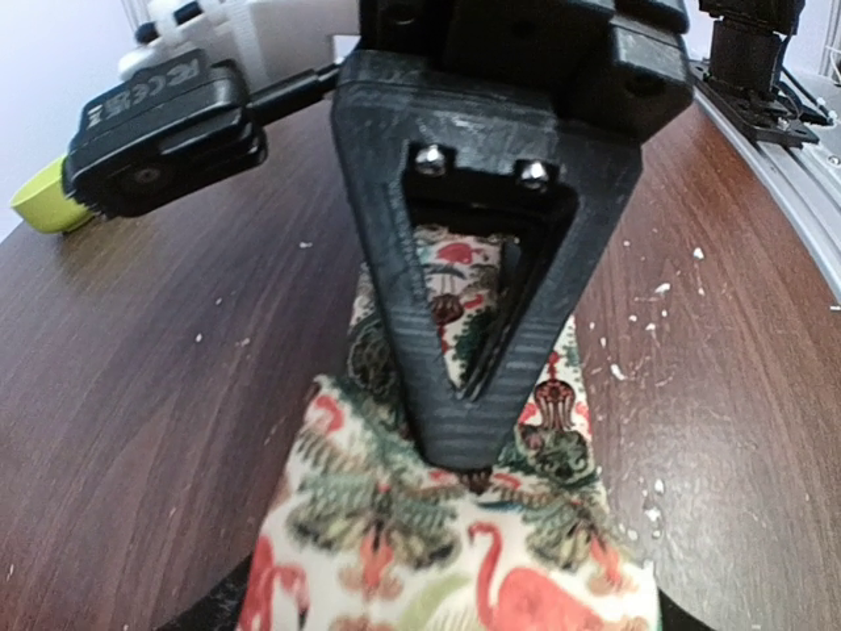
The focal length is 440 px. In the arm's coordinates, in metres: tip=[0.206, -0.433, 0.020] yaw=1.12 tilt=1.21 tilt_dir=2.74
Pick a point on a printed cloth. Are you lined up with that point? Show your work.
Printed cloth: at (434, 539)
Where the gripper would land if lowered vertically: (436, 558)
Offset right in the image ≈ 0.005 m
Offset up in the image ≈ -0.008 m, after correcting for the viewing angle (in raw pixels, the point is above the landing spot)
Image right, in the arm's axes = (cos(yaw), sin(yaw)) = (cos(1.12), sin(1.12)) = (0.436, 0.900)
Image up, in the arm's axes = (-sin(yaw), cos(yaw)) = (-0.900, 0.436)
Move = offset right × image right + offset up × image up = 0.005 × (0.436, 0.900) + (-0.008) × (-0.900, 0.436) = (0.009, 0.001) m
Goal = tip + move = (0.206, -0.433) + (0.009, 0.001) = (0.215, -0.432) m
Distance to move = √(0.009² + 0.001²) = 0.009 m
Lined up (within 0.02 m)? 0.009 < 0.02, so yes
